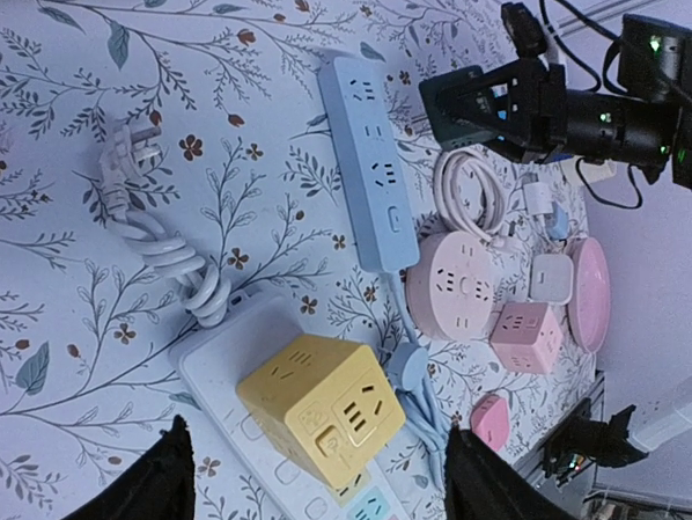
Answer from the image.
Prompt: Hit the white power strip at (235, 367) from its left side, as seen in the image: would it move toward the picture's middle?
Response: yes

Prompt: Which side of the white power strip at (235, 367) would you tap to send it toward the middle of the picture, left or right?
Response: left

